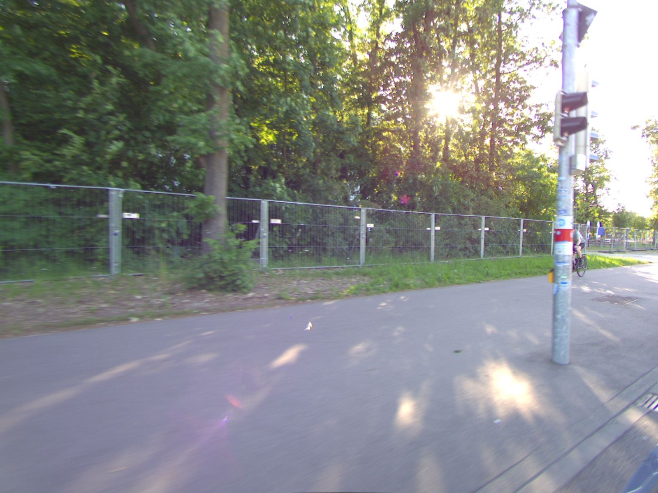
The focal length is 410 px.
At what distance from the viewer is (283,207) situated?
11878 mm

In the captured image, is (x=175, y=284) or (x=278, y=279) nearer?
(x=175, y=284)

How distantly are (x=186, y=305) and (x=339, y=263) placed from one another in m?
6.27

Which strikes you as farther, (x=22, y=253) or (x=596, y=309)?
(x=22, y=253)

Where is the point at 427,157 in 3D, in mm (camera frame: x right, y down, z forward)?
(4226, -3669, 17253)

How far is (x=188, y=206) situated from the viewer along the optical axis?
7.73 meters

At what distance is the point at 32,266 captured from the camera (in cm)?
840

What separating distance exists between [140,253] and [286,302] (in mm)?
5305

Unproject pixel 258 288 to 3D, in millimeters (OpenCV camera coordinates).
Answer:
(-1401, 801, 8227)

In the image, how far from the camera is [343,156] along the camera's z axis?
1676cm

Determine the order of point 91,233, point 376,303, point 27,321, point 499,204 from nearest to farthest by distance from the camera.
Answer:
point 27,321 < point 376,303 < point 91,233 < point 499,204

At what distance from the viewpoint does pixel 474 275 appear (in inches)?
457

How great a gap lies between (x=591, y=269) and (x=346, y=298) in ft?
39.1

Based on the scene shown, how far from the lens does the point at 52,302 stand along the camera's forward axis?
6.55m

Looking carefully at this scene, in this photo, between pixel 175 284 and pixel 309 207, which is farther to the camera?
pixel 309 207

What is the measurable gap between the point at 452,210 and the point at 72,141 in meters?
15.1

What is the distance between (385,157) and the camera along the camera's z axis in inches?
690

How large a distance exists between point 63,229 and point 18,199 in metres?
1.00

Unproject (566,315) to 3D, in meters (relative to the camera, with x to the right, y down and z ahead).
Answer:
(4.28, 1.20, 7.24)

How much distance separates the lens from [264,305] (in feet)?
23.4

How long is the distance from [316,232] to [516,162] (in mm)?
16840

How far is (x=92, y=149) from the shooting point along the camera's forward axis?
1011 centimetres

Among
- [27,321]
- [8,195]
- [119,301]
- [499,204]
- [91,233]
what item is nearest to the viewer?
[27,321]
